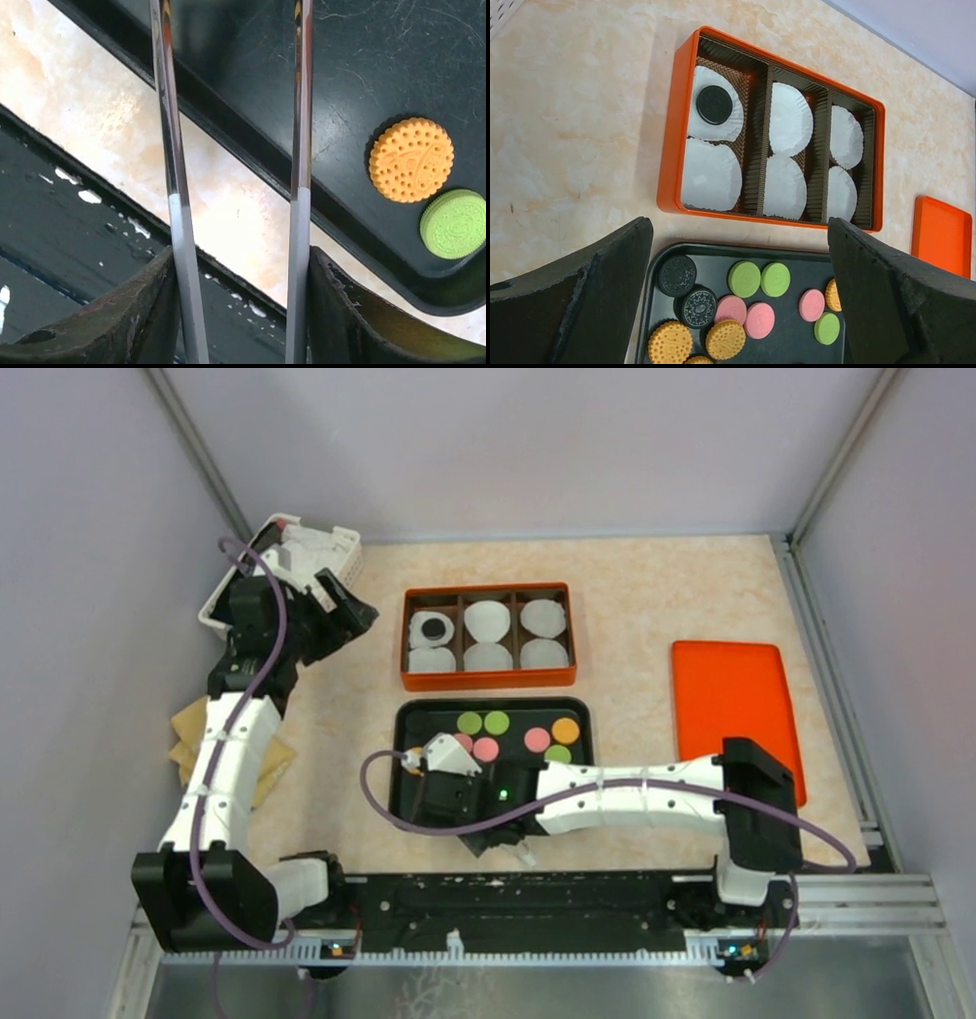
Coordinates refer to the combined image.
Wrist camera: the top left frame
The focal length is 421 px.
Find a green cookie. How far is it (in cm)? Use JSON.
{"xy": [456, 224], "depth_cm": 25.7}
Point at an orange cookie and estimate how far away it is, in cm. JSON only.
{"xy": [412, 159], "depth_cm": 23.3}
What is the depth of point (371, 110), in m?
0.231
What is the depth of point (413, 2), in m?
0.212
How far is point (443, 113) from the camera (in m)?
0.237
